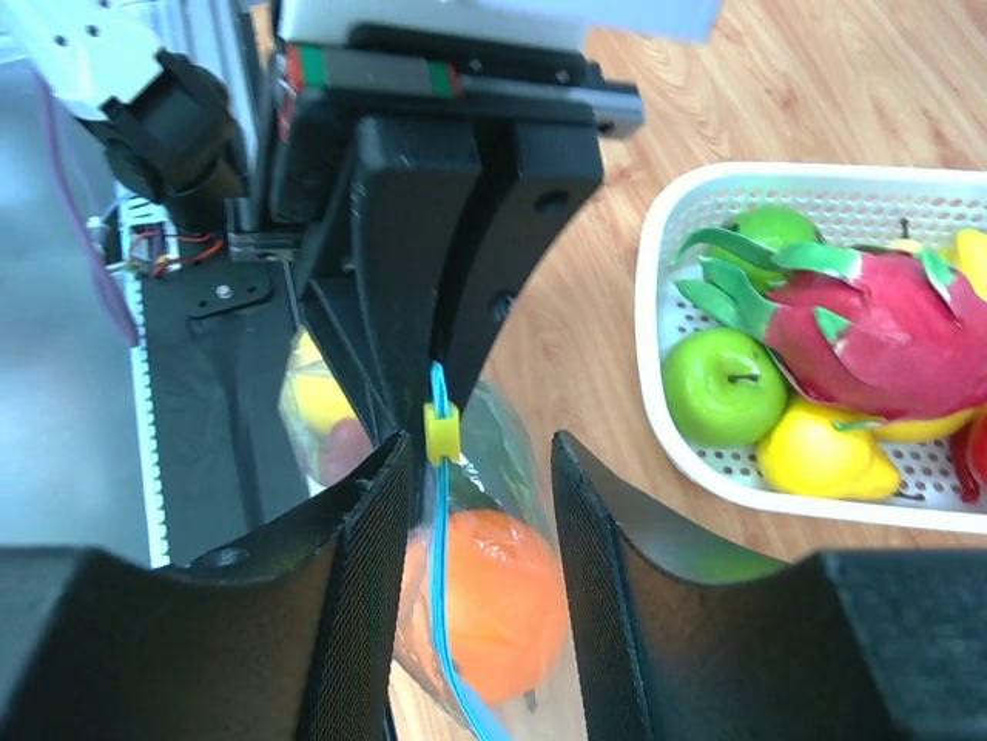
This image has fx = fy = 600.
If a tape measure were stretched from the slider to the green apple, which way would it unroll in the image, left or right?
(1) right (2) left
(1) right
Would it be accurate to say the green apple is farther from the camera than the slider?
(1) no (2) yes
(2) yes
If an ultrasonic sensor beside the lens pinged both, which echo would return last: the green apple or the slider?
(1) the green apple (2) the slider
(1) the green apple
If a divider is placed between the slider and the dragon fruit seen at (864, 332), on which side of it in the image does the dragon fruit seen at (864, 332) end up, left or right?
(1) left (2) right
(2) right
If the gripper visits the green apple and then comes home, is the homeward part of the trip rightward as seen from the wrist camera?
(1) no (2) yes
(1) no
